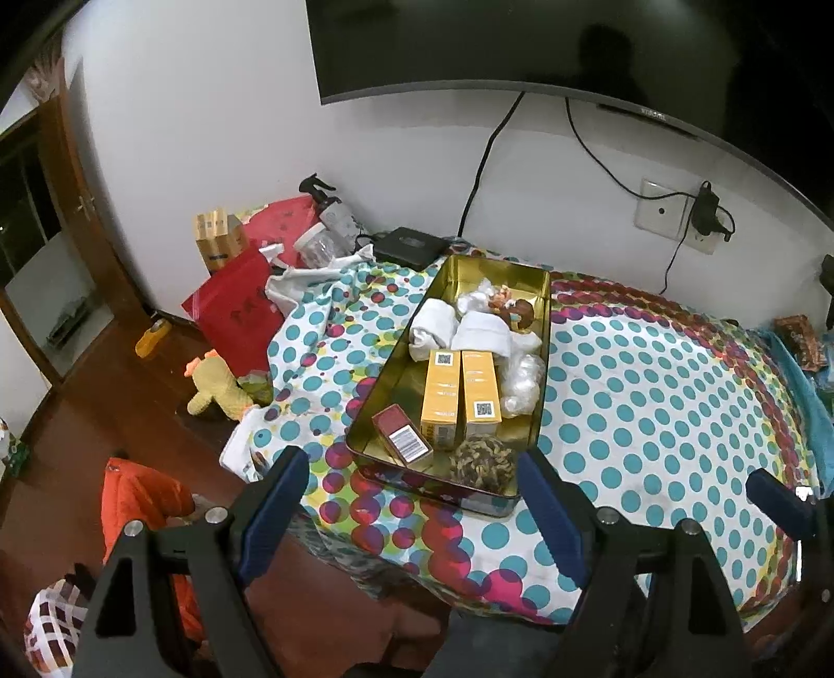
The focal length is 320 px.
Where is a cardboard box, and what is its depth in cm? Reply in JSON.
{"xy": [438, 420], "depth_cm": 26.0}
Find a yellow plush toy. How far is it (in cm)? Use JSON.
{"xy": [215, 382], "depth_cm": 50.7}
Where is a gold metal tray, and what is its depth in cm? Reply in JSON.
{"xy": [401, 382], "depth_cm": 35.5}
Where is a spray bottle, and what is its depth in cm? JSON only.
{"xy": [334, 213], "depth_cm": 54.9}
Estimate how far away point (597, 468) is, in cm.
26.7
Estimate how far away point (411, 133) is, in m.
0.448
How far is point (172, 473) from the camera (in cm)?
91.3
